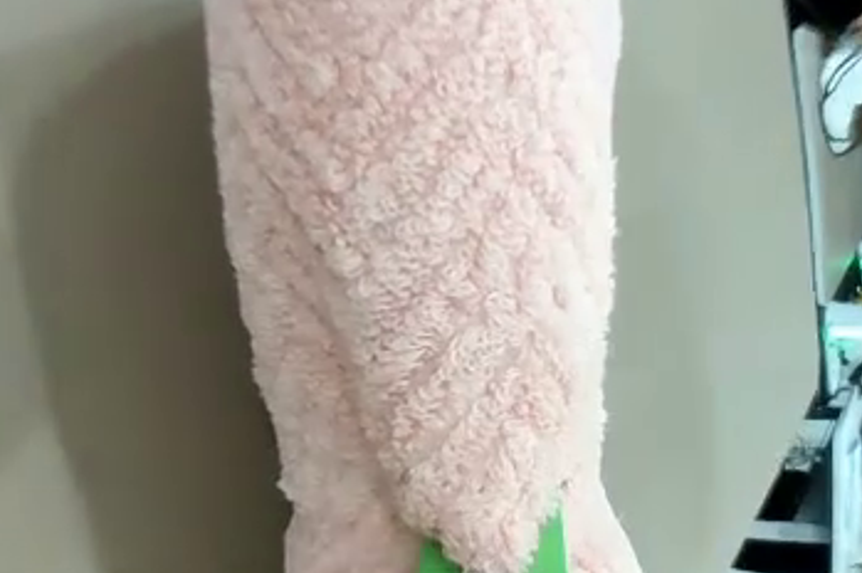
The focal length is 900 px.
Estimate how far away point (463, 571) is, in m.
0.137
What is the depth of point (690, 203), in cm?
57.7
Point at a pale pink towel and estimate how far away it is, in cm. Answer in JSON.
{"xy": [413, 1], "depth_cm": 13.0}
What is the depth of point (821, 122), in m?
1.987
